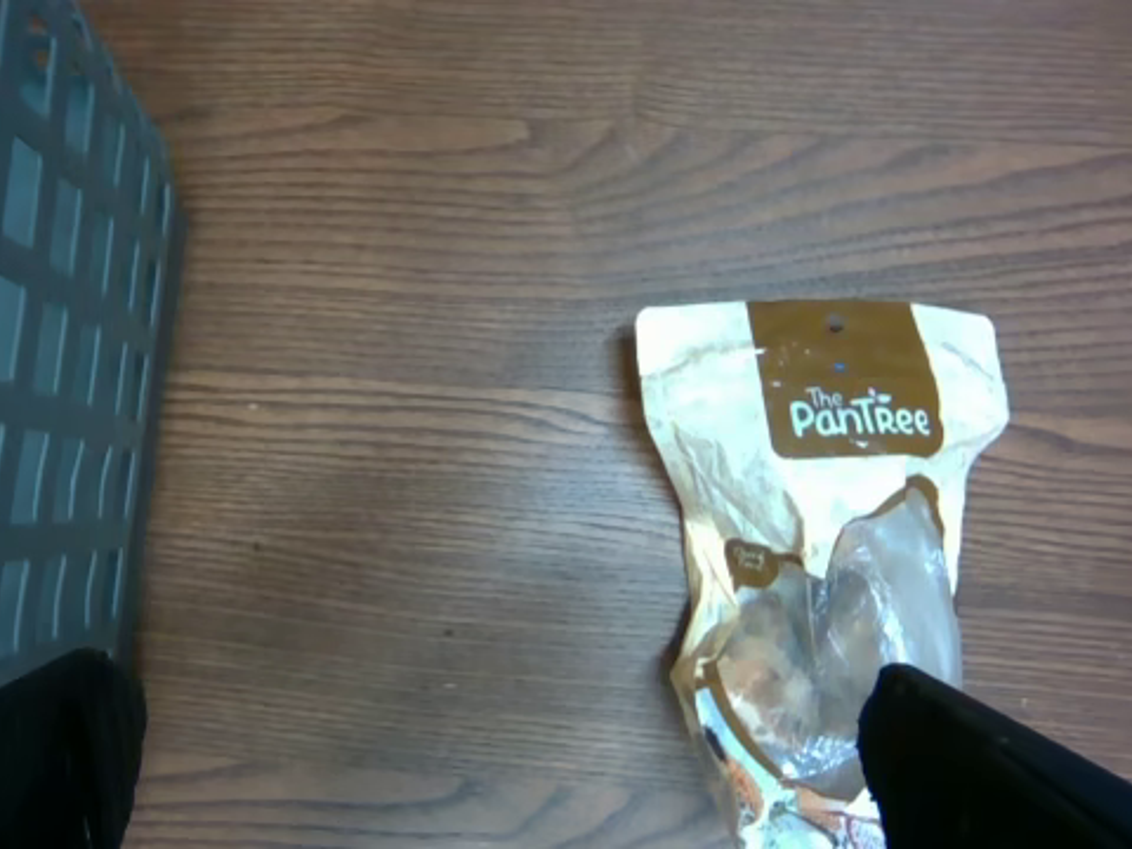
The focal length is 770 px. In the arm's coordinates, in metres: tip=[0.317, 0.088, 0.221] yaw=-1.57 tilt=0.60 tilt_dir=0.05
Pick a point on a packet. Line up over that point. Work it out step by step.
Packet: pixel (824, 402)
Going straight down, the gripper lands at: (507, 583)
Offset right in the image ≈ 0.120 m
Offset up in the image ≈ 0.072 m
Image right, in the arm's axes = (cos(yaw), sin(yaw)) = (cos(-1.57), sin(-1.57)) = (0.001, -1.000)
Image up, in the arm's axes = (-sin(yaw), cos(yaw)) = (1.000, 0.001)
Move = offset right × image right + offset up × image up = 0.120 × (0.001, -1.000) + 0.072 × (1.000, 0.001) = (0.072, -0.120) m
Goal = tip + move = (0.317, 0.088) + (0.072, -0.120) = (0.389, -0.032) m
Length of the move = √(0.072² + (-0.120)²) = 0.140 m
Lined up before moving (within 0.02 m)? 0.140 ≥ 0.02, so no
